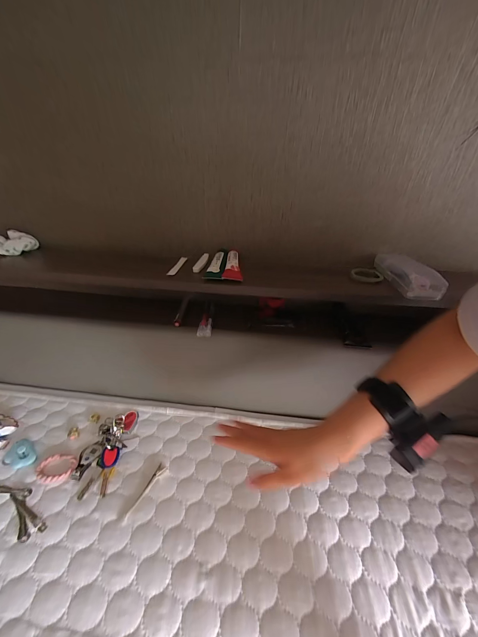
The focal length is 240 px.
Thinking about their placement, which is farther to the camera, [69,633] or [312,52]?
[312,52]

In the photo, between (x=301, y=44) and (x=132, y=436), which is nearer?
(x=301, y=44)

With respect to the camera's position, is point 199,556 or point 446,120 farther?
point 446,120

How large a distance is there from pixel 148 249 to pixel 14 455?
0.427 m

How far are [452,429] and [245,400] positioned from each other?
411 millimetres

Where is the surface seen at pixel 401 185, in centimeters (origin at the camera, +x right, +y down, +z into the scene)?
(27.1, -22.2, 40.4)

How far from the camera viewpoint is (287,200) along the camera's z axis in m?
0.437

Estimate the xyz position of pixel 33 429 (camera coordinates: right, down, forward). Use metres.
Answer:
(-0.383, 0.207, 0.451)

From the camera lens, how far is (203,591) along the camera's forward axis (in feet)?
0.941

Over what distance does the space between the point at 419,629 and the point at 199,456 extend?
12.92 inches

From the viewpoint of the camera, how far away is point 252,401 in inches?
19.16

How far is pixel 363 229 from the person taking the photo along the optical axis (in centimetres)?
44.2

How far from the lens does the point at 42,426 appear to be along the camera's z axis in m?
0.455

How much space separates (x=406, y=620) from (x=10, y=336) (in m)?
0.721

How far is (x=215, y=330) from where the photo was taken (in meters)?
0.438

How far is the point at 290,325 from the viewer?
0.460 metres

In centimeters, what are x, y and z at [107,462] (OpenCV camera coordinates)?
(-21.3, 23.2, 39.1)

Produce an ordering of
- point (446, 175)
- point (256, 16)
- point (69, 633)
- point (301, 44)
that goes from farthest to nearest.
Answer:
point (446, 175) → point (301, 44) → point (256, 16) → point (69, 633)

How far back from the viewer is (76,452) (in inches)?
16.34

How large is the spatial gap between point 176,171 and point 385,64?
1.100 ft

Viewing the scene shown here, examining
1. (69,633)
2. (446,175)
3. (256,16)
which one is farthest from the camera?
(446,175)

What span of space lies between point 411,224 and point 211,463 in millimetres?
543

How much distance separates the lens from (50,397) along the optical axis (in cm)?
50.8
